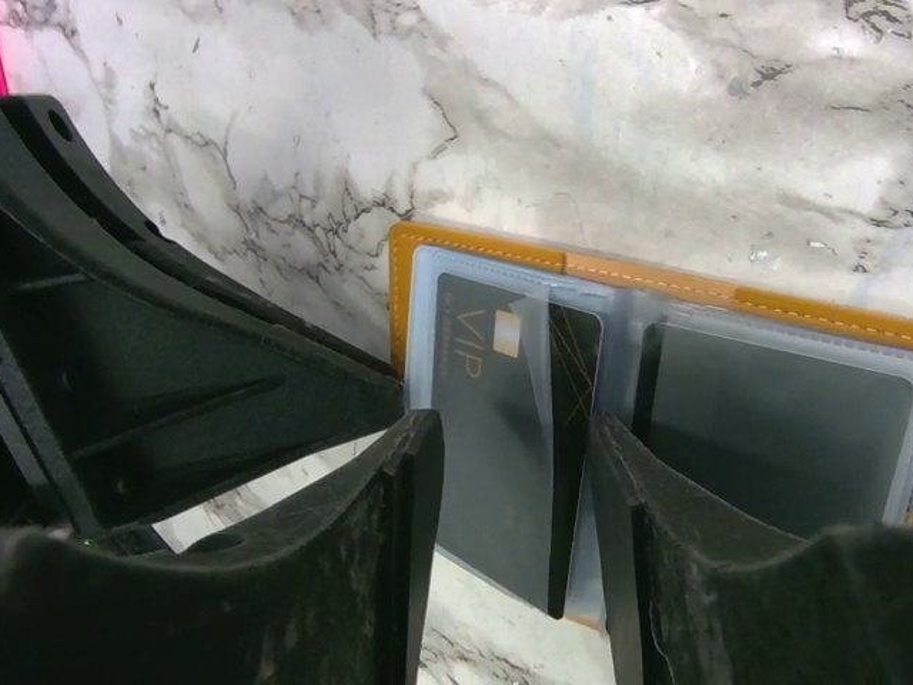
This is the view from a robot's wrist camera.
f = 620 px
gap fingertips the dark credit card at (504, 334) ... 25 mm
